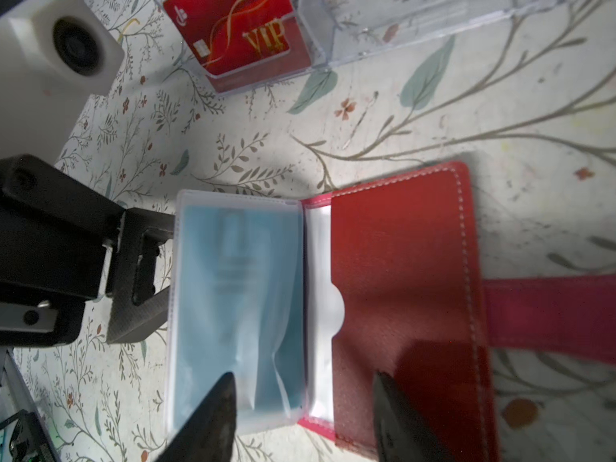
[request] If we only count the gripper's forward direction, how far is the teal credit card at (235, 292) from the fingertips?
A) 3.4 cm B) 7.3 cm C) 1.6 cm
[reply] A
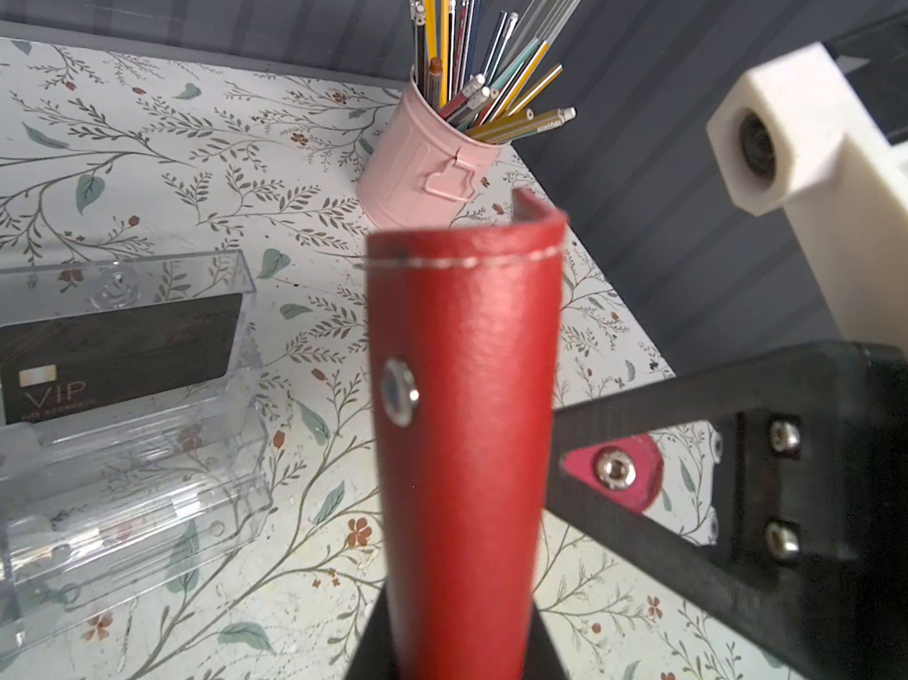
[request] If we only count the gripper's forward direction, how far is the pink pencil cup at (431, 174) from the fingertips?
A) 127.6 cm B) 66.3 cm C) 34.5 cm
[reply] C
